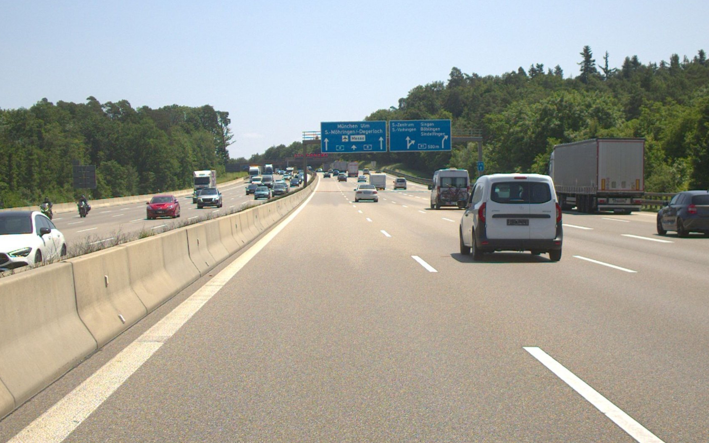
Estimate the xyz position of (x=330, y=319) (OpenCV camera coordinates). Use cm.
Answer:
(-27, 112, 1650)

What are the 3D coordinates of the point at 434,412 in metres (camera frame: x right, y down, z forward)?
(0.54, 1.30, 9.84)

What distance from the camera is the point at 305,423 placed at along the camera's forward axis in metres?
9.22

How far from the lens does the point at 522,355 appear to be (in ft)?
43.4

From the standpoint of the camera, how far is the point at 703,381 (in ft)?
37.7

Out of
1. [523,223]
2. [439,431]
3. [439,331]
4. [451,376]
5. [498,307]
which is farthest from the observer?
[523,223]

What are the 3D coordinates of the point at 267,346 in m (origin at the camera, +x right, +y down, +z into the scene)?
(-0.83, 1.18, 13.70)

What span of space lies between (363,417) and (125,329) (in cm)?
530

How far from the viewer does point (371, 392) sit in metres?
10.8

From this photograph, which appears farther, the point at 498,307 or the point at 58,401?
the point at 498,307

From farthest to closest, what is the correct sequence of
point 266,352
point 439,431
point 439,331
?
point 439,331
point 266,352
point 439,431

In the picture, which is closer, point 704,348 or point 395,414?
point 395,414

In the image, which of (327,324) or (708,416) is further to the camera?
(327,324)

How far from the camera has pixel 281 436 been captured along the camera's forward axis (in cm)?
882

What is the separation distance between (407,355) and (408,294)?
7064mm

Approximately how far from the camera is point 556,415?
9.80 meters

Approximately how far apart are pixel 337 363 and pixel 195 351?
1526 millimetres

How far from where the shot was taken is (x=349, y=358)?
1284cm

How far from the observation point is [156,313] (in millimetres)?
16633

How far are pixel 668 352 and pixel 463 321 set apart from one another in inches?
136

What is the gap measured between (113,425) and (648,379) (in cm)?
459

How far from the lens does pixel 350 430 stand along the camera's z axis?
903 centimetres

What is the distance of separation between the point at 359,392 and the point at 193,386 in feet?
4.22
